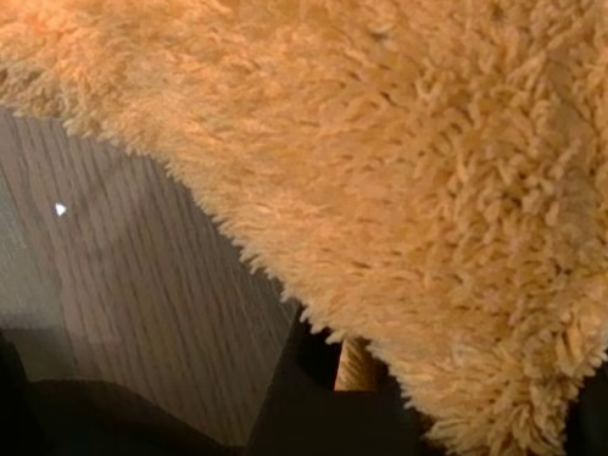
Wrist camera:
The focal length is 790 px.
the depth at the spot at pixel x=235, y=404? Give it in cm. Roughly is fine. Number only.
55
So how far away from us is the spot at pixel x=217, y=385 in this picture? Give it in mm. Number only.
541
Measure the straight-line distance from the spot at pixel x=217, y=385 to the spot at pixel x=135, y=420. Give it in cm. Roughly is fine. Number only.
7
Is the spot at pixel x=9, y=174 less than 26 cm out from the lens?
no
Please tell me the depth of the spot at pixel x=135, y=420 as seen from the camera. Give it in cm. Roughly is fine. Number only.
56
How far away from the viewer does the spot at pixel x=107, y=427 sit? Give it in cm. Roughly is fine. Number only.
54
